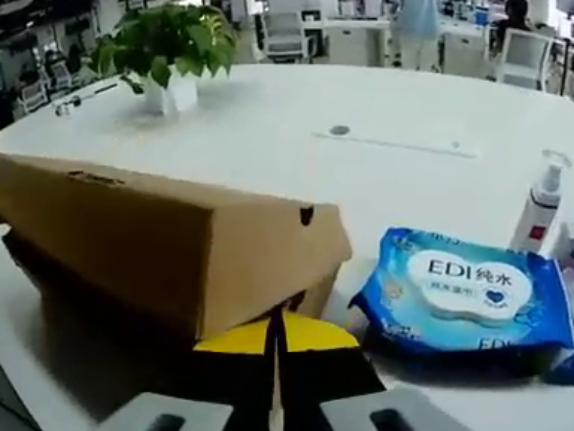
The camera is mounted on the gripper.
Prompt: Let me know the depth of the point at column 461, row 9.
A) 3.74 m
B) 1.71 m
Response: A

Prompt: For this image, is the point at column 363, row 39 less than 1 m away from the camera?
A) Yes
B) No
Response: B

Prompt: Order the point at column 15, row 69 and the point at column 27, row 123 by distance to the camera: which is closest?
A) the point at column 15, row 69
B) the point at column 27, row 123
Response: B

